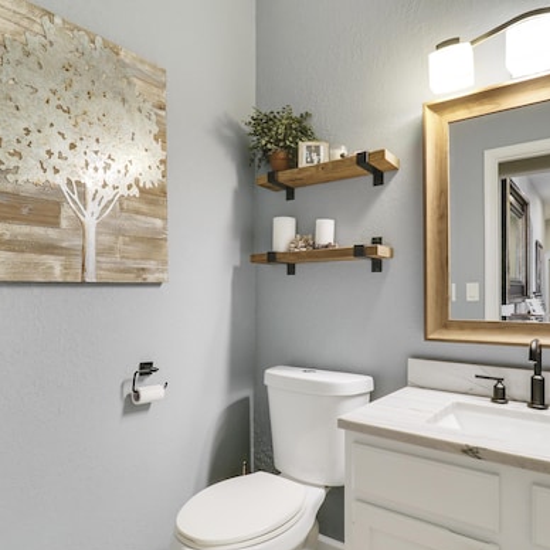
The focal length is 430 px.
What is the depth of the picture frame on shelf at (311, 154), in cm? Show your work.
Edge pixels: (297, 154), (329, 154)
True span ≈ 13.0 cm
Span in pixels = 329 - 297 = 32 px
Depth = focal length · true span / span in pixels = 430 · 13.0 / 32 = 174.7 cm
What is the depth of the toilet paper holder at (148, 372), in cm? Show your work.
Edge pixels: (131, 384), (167, 384)
True span ≈ 13.2 cm
Span in pixels = 167 - 131 = 36 px
Depth = focal length · true span / span in pixels = 430 · 13.2 / 36 = 157.7 cm
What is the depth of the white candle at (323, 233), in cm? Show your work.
Edge pixels: (324, 218), (324, 247)
True span ≈ 11.9 cm
Span in pixels = 247 - 218 = 29 px
Depth = focal length · true span / span in pixels = 430 · 11.9 / 29 = 176.4 cm
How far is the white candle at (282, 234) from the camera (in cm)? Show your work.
Edge pixels: (283, 216), (283, 252)
True span ≈ 15.5 cm
Span in pixels = 252 - 216 = 36 px
Depth = focal length · true span / span in pixels = 430 · 15.5 / 36 = 185.1 cm
